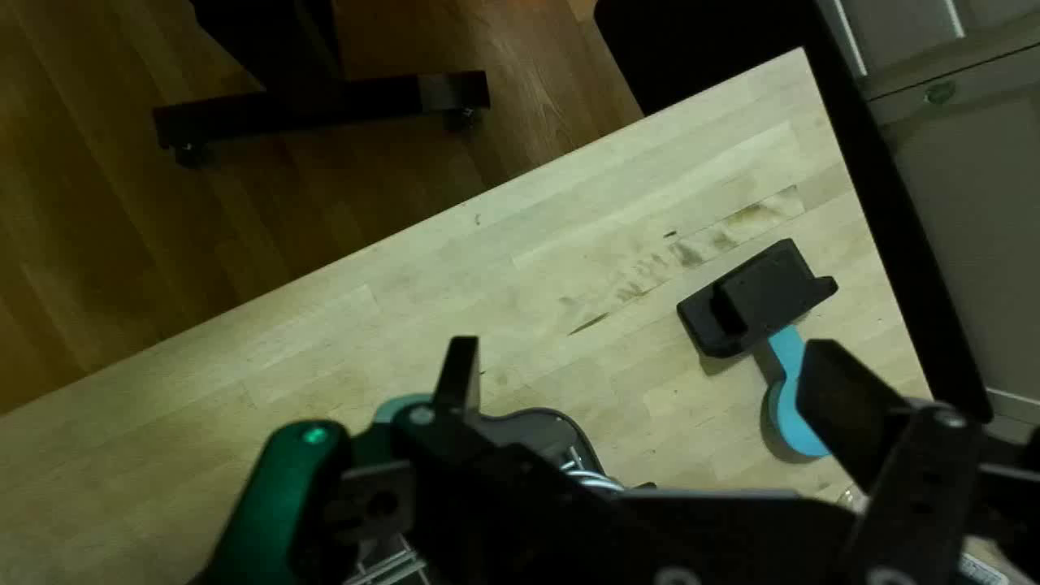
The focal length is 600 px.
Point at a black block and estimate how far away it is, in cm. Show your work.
Location: (756, 301)
Opposite edges: (692, 340), (808, 267)
Size in the image = √((808 − 692)² + (340 − 267)²) = 137 px
Physical size ≈ 9.8 cm
Distance from the camera = focal length × physical size ÷ size in the image = 600 × 9.8 ÷ 137 = 42.9 cm
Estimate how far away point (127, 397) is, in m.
0.391
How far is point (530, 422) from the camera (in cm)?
40.9
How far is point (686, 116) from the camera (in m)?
0.439
